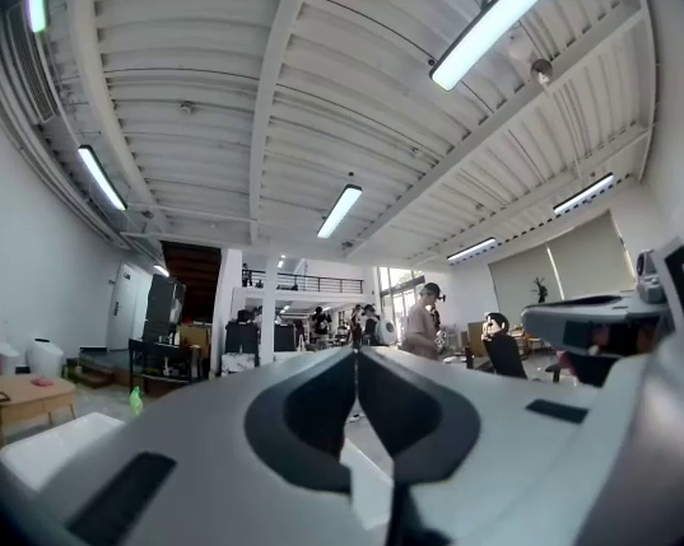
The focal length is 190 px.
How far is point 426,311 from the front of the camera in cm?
187.2

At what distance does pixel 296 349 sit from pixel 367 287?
3223 millimetres

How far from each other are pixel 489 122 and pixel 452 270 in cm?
467.6

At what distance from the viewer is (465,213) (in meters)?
2.81

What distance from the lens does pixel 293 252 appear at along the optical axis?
3746 millimetres

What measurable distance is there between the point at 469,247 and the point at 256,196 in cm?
398.2

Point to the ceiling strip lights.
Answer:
(494, 23)

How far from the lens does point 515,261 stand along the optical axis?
3.79m

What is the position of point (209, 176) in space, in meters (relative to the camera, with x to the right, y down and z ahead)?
(-1.652, -1.145, 1.956)

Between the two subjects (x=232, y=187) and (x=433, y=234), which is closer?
(x=232, y=187)

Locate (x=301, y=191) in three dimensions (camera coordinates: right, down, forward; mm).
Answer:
(-546, -1058, 2366)

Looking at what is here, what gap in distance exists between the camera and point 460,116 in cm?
125.0

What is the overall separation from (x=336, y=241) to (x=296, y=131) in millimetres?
2399

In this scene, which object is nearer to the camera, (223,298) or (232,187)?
(232,187)

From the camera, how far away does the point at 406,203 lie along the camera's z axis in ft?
7.68

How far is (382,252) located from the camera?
4396 millimetres

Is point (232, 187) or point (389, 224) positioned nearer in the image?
point (232, 187)

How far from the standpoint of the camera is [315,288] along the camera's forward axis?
6026 millimetres
